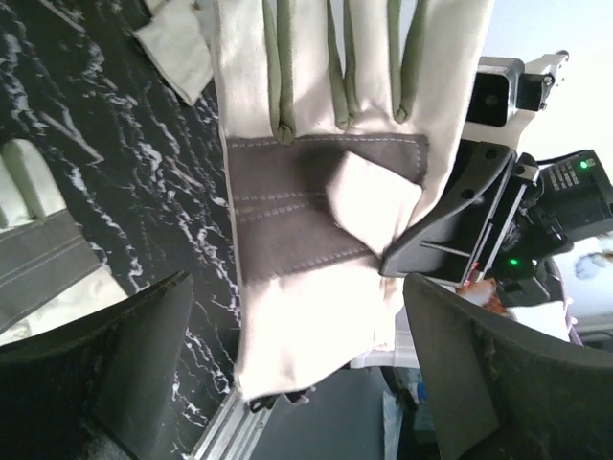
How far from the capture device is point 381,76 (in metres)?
0.194

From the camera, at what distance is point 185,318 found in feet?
0.449

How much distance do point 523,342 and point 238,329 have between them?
1.853 feet

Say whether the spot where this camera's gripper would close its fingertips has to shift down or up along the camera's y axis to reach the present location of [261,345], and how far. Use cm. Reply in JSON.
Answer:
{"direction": "down", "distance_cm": 4.5}

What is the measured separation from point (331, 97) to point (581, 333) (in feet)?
2.575

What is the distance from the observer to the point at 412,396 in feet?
3.690

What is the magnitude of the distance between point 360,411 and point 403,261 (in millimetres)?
777

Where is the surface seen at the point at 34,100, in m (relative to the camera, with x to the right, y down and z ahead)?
(-0.299, -0.150, 0.418)

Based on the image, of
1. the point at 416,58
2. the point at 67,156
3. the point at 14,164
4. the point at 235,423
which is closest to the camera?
the point at 416,58

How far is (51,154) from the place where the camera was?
0.418m

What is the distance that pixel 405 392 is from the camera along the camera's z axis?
1.116m

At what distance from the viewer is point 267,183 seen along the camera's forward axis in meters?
0.199

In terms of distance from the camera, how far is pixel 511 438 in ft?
0.238

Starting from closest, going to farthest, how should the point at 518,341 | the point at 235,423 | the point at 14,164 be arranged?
the point at 518,341
the point at 14,164
the point at 235,423

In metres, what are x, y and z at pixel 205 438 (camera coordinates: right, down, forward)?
(-0.126, 0.276, 0.501)

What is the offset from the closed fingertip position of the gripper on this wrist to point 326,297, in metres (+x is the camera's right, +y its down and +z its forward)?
(0.016, 0.019, 0.070)

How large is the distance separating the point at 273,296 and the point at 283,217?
4.3 centimetres

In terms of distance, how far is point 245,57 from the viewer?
18.1cm

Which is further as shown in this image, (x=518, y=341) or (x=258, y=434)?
(x=258, y=434)

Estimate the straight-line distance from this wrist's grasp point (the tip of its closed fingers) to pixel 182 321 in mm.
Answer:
46

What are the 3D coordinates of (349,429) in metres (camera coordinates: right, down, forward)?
(0.110, 0.434, 0.824)

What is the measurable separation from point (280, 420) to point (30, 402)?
0.648 metres

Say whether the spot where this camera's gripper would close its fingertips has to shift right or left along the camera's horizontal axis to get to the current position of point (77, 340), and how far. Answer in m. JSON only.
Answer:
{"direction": "left", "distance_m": 0.047}

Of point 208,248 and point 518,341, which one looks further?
point 208,248

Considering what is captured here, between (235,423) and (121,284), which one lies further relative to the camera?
(235,423)

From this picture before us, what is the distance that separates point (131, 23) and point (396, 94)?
54.5 cm

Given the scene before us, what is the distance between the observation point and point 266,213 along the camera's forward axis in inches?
7.81
